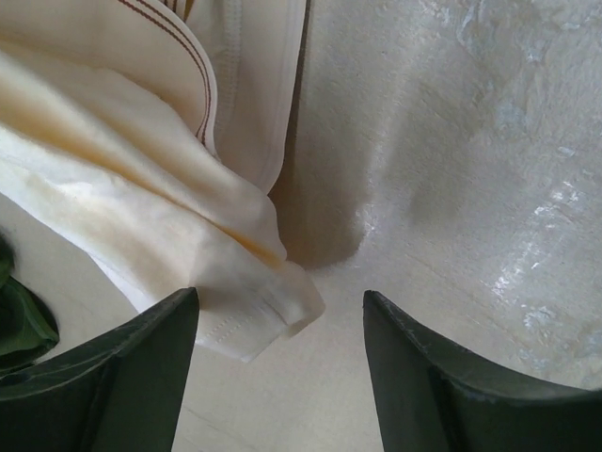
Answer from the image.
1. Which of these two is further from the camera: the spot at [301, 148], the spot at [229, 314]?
the spot at [301, 148]
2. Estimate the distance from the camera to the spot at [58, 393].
6.1 cm
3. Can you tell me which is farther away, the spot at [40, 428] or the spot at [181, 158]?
the spot at [181, 158]
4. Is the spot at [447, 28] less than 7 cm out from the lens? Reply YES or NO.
NO
